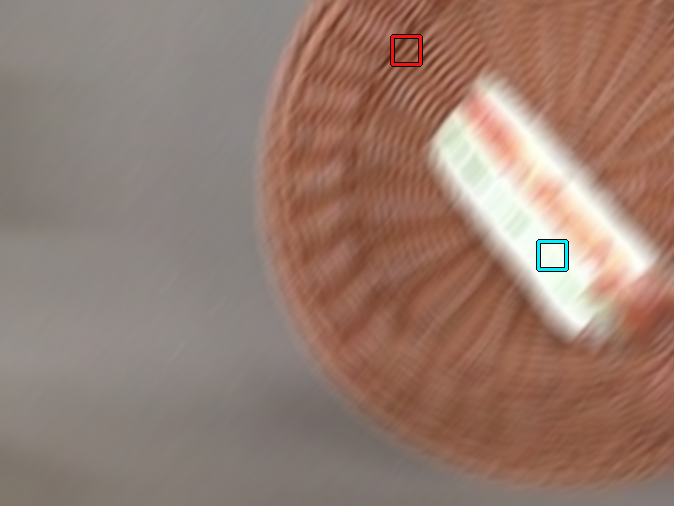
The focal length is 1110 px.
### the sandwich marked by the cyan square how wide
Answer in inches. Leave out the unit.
1.9

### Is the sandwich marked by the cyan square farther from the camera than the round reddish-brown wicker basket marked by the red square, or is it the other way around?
round reddish-brown wicker basket

